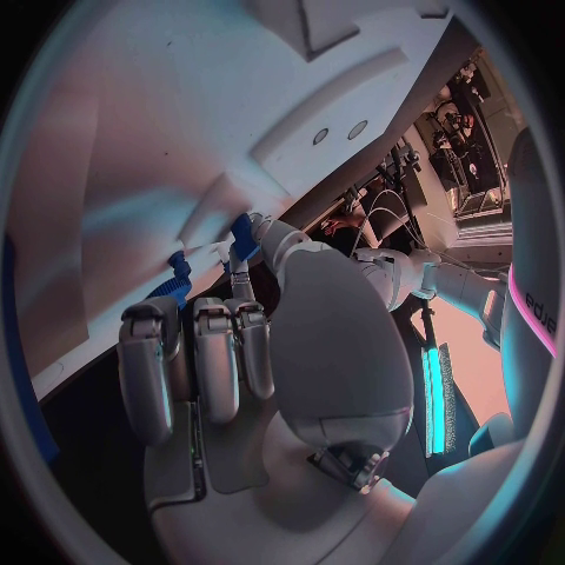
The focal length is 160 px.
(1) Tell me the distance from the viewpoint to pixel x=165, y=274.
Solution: Its depth is about 4.8 in.
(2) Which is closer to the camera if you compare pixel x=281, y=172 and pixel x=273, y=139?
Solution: It's pixel x=273, y=139.
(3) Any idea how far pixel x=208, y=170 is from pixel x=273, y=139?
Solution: The distance is about 1.4 in.
